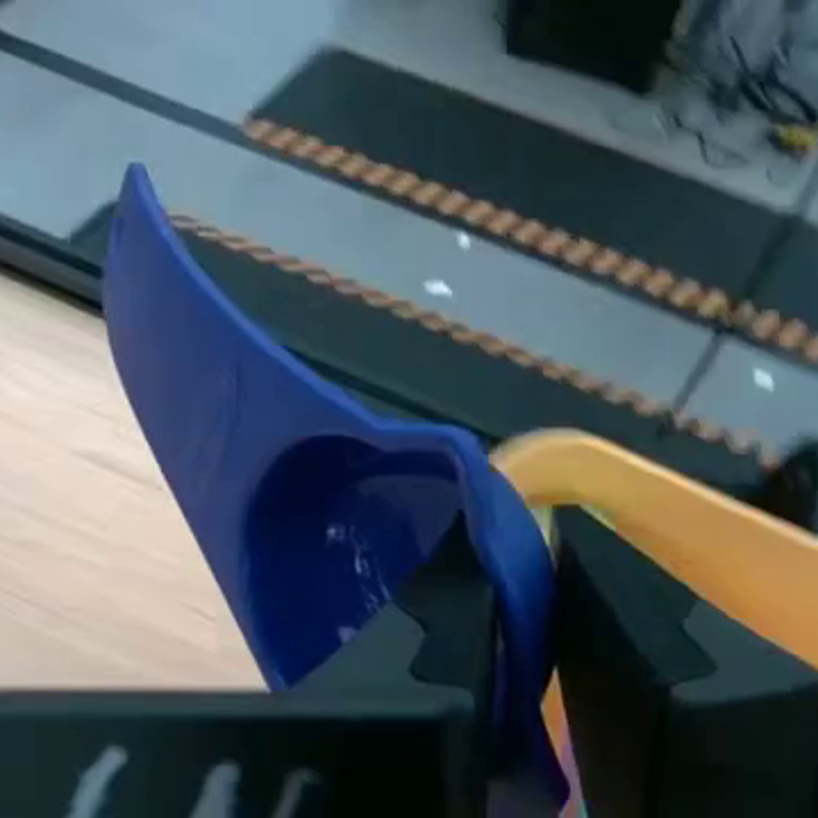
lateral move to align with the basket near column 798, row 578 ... 10.7 centimeters right
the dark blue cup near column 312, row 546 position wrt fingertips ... 3.0 centimeters left, 0.3 centimeters down and 0.2 centimeters forward
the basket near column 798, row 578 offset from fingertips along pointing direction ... 11.0 centimeters
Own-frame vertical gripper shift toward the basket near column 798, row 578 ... down
